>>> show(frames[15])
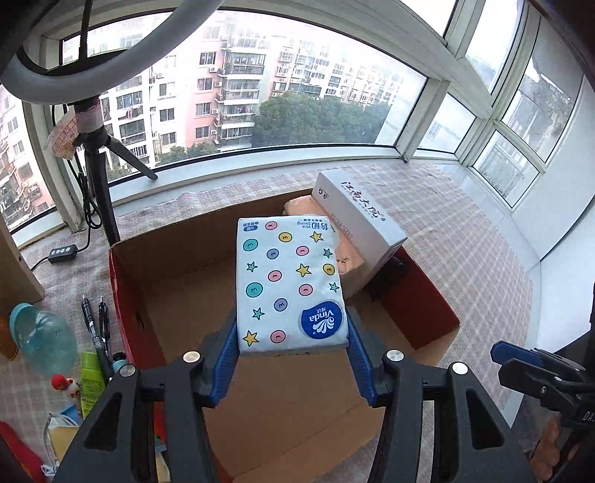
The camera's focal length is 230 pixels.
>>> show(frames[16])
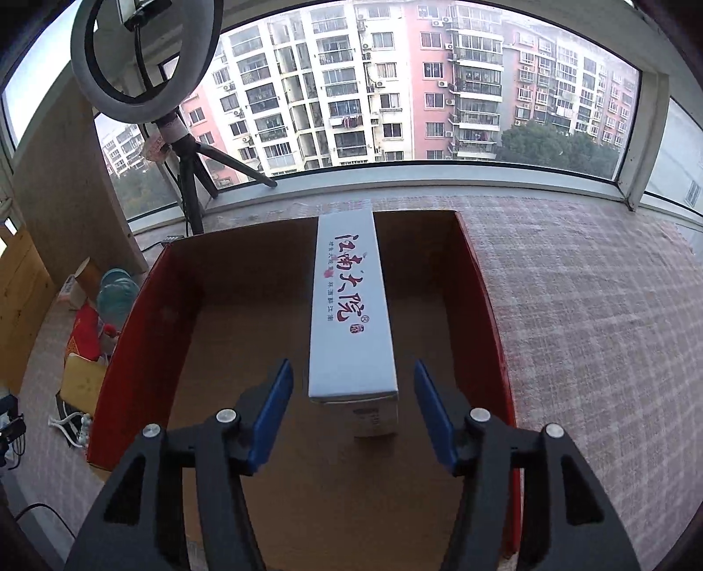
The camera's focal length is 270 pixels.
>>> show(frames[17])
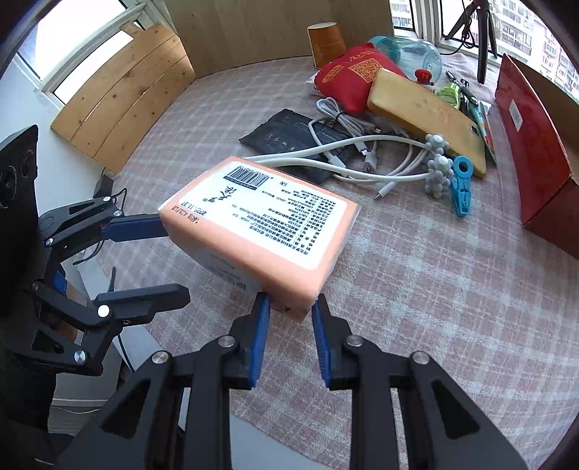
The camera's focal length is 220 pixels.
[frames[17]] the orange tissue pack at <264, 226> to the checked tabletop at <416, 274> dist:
122 mm.
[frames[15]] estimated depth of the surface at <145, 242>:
186 mm.
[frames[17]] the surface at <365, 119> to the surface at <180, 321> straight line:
291 mm.
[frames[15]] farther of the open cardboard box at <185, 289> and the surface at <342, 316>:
The open cardboard box at <185, 289>.
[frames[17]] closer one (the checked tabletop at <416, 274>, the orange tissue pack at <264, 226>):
The orange tissue pack.
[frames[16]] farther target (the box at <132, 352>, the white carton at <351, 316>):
The box.
